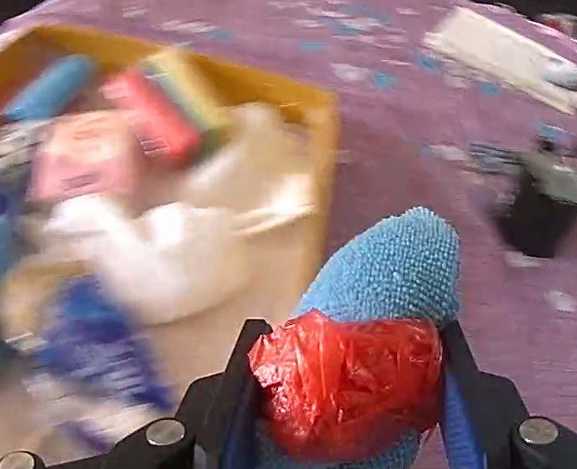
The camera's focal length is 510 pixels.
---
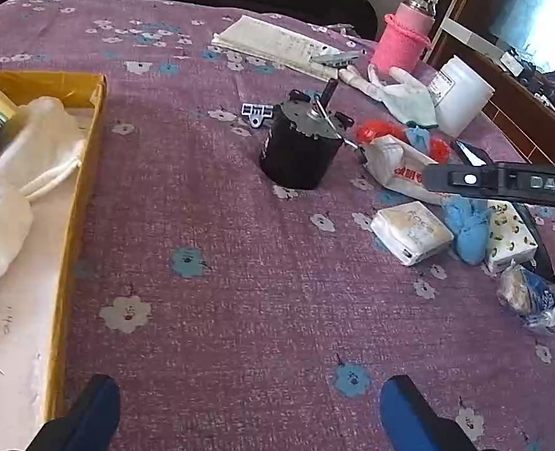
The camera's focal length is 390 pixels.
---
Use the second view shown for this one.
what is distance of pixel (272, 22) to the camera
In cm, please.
~66.7 centimetres.
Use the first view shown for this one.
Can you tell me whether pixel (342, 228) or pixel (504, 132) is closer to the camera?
Pixel (342, 228).
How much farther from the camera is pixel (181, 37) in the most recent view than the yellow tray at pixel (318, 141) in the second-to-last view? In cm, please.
20.4 centimetres.
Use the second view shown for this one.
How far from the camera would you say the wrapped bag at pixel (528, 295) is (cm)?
~27.8 centimetres.
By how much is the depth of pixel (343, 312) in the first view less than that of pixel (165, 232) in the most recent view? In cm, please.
12.7 centimetres.
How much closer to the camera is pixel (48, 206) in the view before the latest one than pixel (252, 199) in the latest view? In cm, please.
4.5 centimetres.
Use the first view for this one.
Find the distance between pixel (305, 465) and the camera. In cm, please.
~9.9 centimetres.
